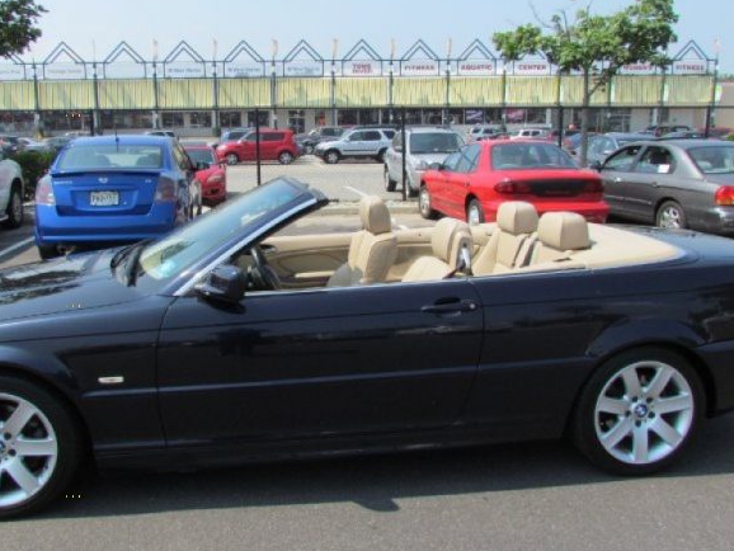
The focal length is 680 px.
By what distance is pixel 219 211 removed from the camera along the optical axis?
12.7 ft

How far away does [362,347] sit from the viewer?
10.1ft

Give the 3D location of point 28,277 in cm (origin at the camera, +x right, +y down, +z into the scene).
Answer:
(-185, 1, 360)

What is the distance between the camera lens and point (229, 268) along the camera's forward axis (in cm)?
294

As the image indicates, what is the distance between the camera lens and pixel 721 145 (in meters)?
10.0

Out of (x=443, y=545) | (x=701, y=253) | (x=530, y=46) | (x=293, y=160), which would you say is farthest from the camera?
(x=293, y=160)

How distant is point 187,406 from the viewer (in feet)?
9.74

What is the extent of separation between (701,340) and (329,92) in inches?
1964

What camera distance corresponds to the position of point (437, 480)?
133 inches

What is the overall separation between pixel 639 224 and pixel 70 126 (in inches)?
1919

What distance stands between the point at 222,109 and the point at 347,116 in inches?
379

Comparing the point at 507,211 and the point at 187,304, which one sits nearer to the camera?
the point at 187,304

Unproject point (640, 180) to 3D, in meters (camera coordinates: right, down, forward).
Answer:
(4.19, -1.47, 10.69)

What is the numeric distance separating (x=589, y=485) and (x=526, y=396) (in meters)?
0.53

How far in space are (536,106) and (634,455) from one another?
5093 cm

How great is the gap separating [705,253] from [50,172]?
6738mm

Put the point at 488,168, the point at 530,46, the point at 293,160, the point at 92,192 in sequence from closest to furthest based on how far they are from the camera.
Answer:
the point at 92,192 → the point at 488,168 → the point at 530,46 → the point at 293,160

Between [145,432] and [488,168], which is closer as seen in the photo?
[145,432]

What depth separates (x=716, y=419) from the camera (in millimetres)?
4219

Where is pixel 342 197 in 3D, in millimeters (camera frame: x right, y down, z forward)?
(-623, -1931, 16639)

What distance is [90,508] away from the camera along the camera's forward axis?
305 centimetres

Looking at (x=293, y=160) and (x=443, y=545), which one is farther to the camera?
(x=293, y=160)

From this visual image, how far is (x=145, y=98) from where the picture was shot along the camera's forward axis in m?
49.4
